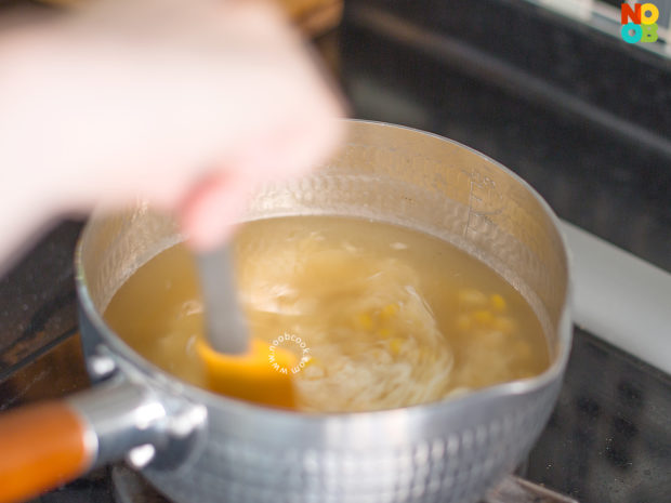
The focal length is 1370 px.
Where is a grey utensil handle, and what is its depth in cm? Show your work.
Position in the image: (222, 302)
Opposite edges: (212, 251), (232, 354)
Span in the image = sqrt((232 - 212)**2 + (354 - 251)**2) = 105 px
Real span ~ 4.1 cm
Distance from the camera = focal length * real span / span in the image = 1370 * 4.1 / 105 = 53.5 cm
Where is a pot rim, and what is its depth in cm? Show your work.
Position in the image: (287, 413)
Opposite edges: (118, 353), (568, 322)
Span in the image = sqrt((568 - 118)**2 + (353 - 322)**2) = 451 px
Real span ~ 16.1 cm
Distance from the camera = focal length * real span / span in the image = 1370 * 16.1 / 451 = 48.9 cm
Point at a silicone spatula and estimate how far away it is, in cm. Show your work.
Position in the image: (236, 342)
Opposite edges: (201, 253), (264, 402)
Span in the image = sqrt((264 - 201)**2 + (402 - 253)**2) = 162 px
Real span ~ 6.5 cm
Distance from the camera = focal length * real span / span in the image = 1370 * 6.5 / 162 = 55.0 cm
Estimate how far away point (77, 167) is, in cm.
58.3
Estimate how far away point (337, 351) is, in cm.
60.1
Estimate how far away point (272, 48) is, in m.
0.62
